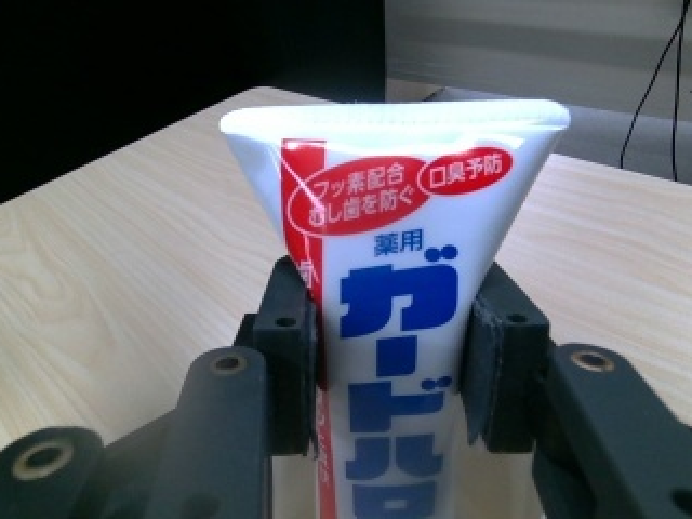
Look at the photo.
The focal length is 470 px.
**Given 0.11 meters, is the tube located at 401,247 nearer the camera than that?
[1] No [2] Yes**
2

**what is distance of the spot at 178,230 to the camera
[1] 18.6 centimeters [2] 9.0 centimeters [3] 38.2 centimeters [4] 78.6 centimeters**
3

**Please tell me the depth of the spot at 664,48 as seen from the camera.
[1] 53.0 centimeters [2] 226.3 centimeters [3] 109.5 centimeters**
3

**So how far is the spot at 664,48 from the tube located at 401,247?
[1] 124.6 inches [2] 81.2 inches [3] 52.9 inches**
3

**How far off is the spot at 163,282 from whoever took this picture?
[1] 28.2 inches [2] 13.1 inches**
2

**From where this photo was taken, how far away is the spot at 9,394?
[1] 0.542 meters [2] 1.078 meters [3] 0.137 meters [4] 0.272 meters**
4

